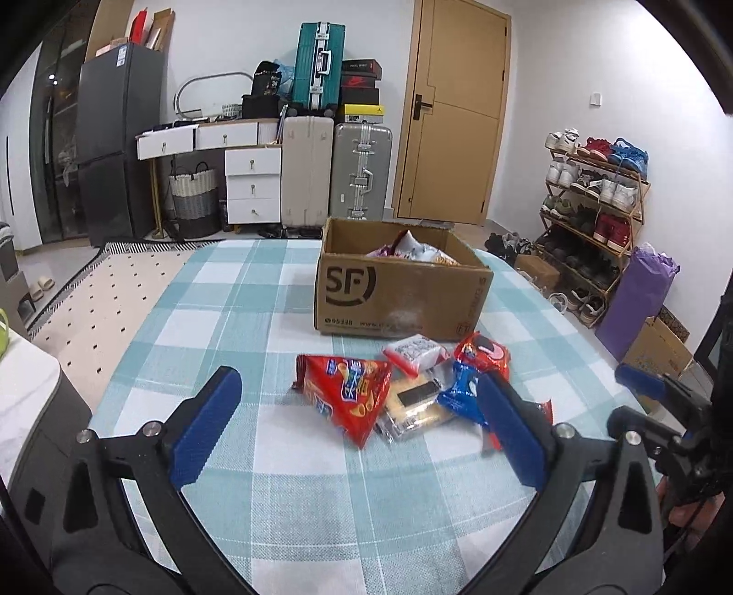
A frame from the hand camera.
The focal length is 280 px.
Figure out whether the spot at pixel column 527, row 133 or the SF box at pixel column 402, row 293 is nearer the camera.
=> The SF box at pixel column 402, row 293.
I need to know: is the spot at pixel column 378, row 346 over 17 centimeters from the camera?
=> Yes.
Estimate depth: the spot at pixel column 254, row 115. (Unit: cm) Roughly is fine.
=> Roughly 143 centimeters from the viewpoint.
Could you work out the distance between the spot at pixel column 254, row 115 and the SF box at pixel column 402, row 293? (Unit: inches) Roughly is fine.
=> Roughly 67 inches.
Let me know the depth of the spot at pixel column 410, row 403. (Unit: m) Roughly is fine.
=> Roughly 0.26 meters from the viewpoint.
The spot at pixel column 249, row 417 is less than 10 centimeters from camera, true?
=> No.
